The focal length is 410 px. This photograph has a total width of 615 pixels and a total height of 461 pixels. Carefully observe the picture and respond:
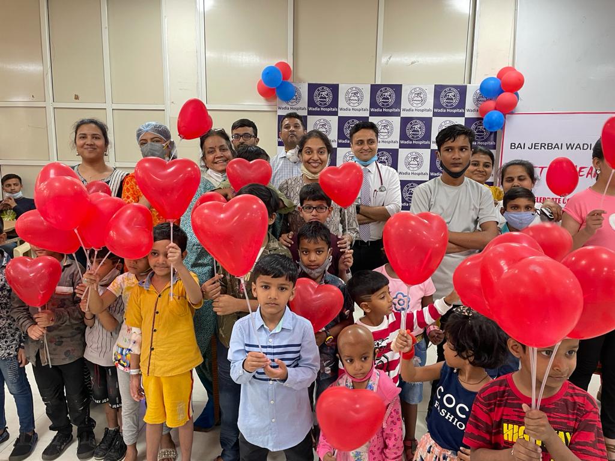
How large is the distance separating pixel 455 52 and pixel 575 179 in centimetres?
256

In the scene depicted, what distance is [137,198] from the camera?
81.1 inches

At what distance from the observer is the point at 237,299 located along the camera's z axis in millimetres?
1591

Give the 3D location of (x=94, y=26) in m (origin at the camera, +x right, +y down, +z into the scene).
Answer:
(-2.28, -2.19, 4.35)

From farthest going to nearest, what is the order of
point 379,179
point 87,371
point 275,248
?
1. point 379,179
2. point 87,371
3. point 275,248

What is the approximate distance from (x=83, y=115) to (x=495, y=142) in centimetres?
450

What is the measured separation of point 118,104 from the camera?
446cm

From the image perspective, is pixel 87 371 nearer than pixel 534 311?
No

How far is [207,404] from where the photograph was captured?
2072 millimetres

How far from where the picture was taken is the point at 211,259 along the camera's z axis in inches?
73.4

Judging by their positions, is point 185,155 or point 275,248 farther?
point 185,155

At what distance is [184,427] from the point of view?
168 cm

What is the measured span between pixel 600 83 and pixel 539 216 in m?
3.06

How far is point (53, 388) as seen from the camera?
1837 millimetres

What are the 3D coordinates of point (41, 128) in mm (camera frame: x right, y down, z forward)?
(-2985, -1150, 4559)

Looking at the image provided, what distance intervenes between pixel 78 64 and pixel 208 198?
12.6 feet

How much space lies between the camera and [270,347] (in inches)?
53.9

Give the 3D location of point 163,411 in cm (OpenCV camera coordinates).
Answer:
(-58, 73, 164)

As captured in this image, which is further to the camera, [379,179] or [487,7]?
[487,7]

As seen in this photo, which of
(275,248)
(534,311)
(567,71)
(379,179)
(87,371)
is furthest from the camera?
(567,71)

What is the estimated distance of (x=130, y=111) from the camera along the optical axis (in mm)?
4473

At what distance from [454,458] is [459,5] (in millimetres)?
4318

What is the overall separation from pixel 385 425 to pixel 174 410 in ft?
2.71
